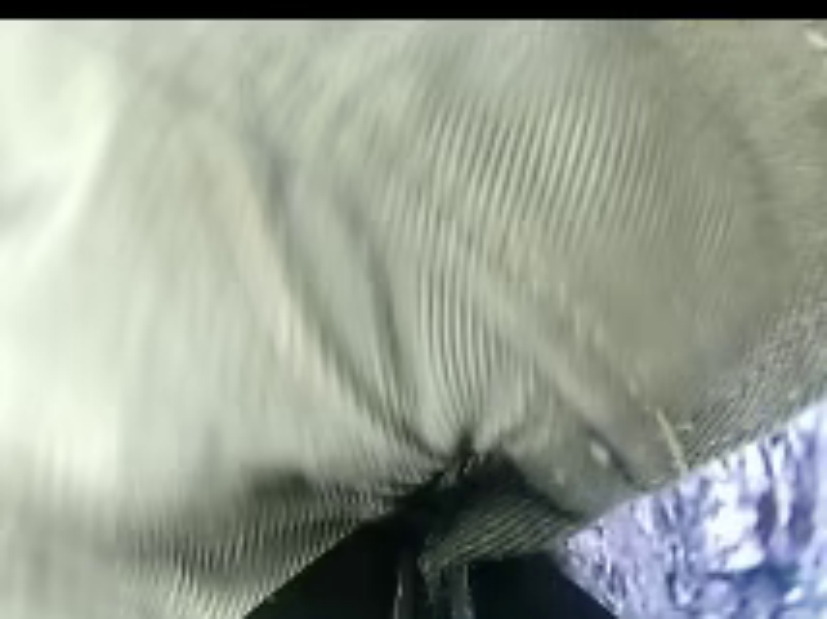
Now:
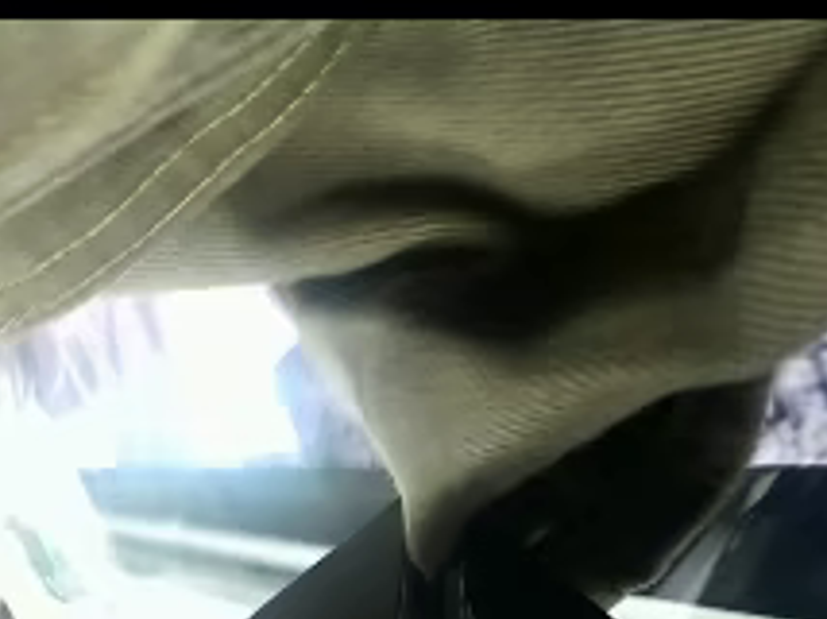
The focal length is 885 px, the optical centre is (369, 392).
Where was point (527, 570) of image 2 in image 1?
on the gripper
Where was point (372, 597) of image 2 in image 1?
on the gripper
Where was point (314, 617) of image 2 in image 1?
on the gripper
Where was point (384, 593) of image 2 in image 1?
on the gripper
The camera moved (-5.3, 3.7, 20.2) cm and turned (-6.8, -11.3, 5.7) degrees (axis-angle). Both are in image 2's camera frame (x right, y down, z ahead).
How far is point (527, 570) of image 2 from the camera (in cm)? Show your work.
In image 1: it moves with the camera, so can't triangulate
Estimated depth ≈ 12.8 cm
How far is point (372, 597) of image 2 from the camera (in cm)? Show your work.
In image 1: it moves with the camera, so can't triangulate
Estimated depth ≈ 11.8 cm
